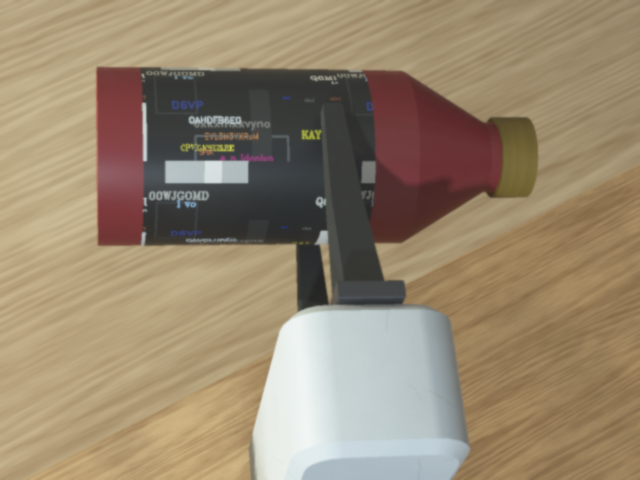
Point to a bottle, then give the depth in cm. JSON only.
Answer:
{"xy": [270, 154], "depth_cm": 46.7}

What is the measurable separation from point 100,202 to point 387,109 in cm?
10.3

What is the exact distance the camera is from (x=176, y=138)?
46.2 cm

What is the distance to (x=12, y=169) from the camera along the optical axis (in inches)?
71.18

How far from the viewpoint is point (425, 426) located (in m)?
0.389

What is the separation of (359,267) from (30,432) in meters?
1.279

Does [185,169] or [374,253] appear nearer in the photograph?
[374,253]

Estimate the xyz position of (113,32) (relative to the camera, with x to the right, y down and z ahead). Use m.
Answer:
(-0.286, -0.288, 1.917)

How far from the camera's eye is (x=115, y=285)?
1.726 meters

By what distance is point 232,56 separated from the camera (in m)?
1.899

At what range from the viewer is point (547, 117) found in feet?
6.078

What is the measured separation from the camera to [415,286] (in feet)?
2.814

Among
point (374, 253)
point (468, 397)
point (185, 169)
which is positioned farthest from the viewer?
point (468, 397)

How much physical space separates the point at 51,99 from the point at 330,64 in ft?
1.249

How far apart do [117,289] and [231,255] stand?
149 mm

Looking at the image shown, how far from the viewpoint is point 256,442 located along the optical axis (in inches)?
18.55

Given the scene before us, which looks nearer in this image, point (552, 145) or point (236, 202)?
point (236, 202)

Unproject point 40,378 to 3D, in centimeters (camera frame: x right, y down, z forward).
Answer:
(-33.6, 16.7, 166.5)
